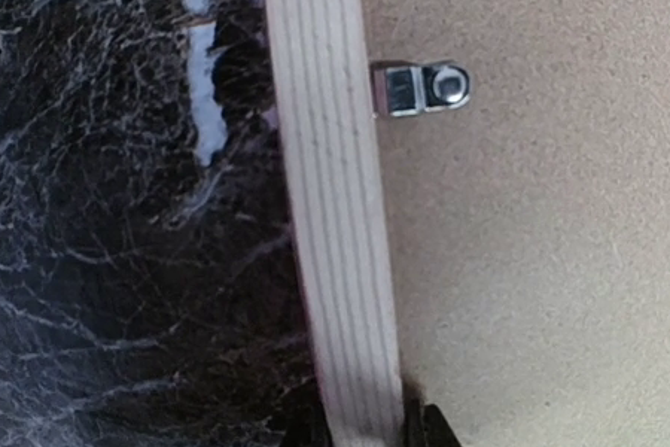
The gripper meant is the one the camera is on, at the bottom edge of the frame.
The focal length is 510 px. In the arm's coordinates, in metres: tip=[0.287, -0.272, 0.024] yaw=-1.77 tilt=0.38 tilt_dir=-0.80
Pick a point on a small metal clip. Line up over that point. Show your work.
Small metal clip: at (408, 88)
Spot straight below the gripper: (362, 409)
Error right in the picture ≈ 0.008 m
Error up in the picture ≈ 0.066 m
Picture right, in the arm's axes = (cos(yaw), sin(yaw)) = (cos(-1.77), sin(-1.77)) = (-0.198, -0.980)
Picture up, in the arm's axes = (-sin(yaw), cos(yaw)) = (0.980, -0.198)
Move = error right × picture right + error up × picture up = 0.008 × (-0.198, -0.980) + 0.066 × (0.980, -0.198) = (0.063, -0.021) m
Target = tip + move = (0.287, -0.272) + (0.063, -0.021) = (0.350, -0.293) m
Distance to move = √(0.063² + (-0.021)²) = 0.066 m
Lined up already (within 0.02 m)? 0.066 ≥ 0.02, so no
